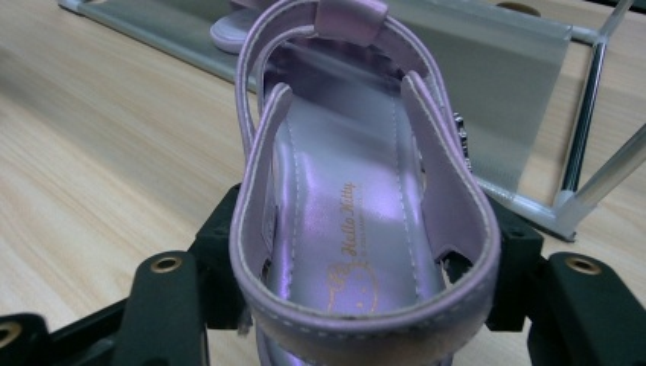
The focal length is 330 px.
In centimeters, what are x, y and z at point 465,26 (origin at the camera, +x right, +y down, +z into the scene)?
(14.7, -16.0, 33.8)

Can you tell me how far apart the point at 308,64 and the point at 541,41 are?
290 mm

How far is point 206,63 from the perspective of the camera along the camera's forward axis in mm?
271

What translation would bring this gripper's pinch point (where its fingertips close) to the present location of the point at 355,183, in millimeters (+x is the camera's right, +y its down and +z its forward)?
(3, -6, 10)

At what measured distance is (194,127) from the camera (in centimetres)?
23.2

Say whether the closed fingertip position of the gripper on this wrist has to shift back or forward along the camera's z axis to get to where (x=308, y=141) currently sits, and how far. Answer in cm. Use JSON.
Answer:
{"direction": "forward", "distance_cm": 2.7}

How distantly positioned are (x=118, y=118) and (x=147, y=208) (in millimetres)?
91

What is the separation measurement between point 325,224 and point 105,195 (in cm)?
15.4

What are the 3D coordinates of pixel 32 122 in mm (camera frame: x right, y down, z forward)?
(-204, -42, 231)

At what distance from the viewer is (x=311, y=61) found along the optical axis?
0.155 m

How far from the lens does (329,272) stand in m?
0.093

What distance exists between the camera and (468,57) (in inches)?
11.79

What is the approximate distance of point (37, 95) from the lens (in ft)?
0.822

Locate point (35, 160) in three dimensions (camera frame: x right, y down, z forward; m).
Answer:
(-0.181, -0.014, 0.208)

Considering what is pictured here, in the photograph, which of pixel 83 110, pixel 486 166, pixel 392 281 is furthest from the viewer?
pixel 83 110

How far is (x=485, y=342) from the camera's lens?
0.148m

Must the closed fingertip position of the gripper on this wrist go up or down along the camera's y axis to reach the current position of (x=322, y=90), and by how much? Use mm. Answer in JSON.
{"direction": "up", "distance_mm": 49}

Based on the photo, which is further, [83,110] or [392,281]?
[83,110]

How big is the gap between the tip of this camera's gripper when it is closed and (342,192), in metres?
0.007

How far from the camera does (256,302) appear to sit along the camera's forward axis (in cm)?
6.0

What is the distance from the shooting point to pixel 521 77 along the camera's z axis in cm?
28.1

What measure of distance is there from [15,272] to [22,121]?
0.128 metres

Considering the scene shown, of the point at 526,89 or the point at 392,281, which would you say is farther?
the point at 526,89

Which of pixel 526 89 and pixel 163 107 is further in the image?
pixel 526 89

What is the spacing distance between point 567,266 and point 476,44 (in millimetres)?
308

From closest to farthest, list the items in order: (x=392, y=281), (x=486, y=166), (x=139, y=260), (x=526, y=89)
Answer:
(x=392, y=281) < (x=139, y=260) < (x=486, y=166) < (x=526, y=89)

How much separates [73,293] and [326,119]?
0.473ft
